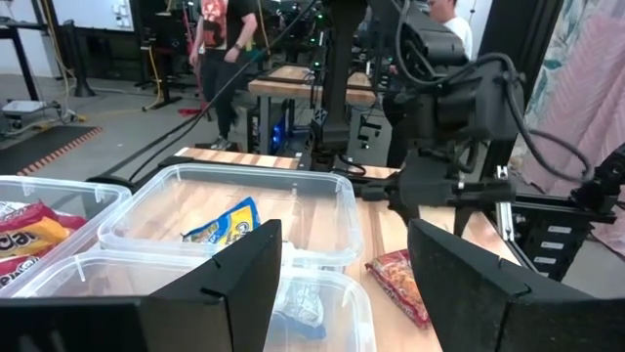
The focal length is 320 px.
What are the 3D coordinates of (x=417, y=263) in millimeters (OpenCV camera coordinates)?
(31, 26, 96)

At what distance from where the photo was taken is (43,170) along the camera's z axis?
2.31 meters

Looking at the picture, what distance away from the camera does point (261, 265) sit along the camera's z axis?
8.0 centimetres

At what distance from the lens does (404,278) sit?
1.638 ft

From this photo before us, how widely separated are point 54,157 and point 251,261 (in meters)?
3.23

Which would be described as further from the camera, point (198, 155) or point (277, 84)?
point (277, 84)

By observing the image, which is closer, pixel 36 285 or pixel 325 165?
pixel 36 285

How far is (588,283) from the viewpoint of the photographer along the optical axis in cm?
224.1

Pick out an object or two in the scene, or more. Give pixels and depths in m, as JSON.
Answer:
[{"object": "bins", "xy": [337, 311], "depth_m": 0.289}]

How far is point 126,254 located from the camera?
0.906 feet

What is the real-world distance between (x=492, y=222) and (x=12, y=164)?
315.5 cm

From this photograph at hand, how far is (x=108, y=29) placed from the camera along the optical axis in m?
4.15

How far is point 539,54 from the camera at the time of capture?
1.924ft

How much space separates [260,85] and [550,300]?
2.08 metres

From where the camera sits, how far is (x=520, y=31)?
607 mm

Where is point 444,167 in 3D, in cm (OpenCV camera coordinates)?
(15.2, -1.2, 37.0)

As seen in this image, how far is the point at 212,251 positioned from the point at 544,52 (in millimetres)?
675

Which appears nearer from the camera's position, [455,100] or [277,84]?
[455,100]
